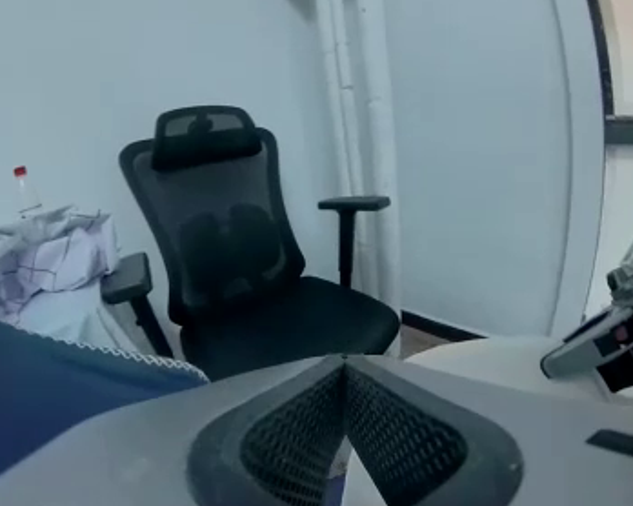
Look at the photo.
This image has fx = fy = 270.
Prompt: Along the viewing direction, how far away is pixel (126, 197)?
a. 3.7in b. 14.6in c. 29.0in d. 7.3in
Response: c

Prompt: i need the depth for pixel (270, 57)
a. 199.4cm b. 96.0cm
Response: b

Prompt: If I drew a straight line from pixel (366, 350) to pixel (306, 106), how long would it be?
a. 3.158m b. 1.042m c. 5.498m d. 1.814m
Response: b

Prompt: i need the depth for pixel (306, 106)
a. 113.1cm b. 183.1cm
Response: a

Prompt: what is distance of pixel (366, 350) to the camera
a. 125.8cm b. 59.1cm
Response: b

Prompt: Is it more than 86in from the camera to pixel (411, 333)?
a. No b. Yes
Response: a

